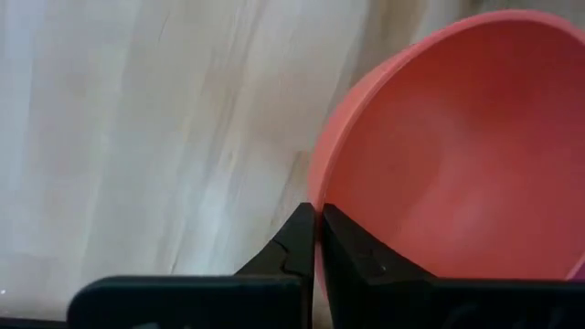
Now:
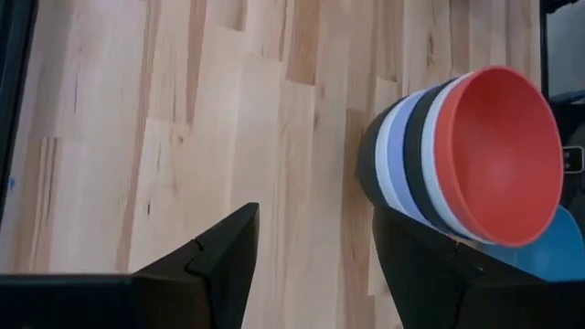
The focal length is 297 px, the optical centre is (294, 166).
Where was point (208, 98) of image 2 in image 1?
out of view
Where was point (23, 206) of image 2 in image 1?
out of view
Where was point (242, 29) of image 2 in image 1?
out of view
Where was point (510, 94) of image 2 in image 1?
out of view
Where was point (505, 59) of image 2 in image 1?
out of view
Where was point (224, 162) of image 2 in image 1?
out of view
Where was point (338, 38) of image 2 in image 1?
out of view
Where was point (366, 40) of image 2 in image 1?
out of view
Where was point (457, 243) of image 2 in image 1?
on the gripper
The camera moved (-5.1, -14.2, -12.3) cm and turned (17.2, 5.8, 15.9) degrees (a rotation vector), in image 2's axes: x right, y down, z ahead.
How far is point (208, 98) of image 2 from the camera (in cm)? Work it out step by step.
In image 1: out of view, so can't triangulate
Depth by eye: about 31.4 cm
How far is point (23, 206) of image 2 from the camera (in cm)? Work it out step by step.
In image 1: out of view, so can't triangulate
Depth by eye: about 24.8 cm
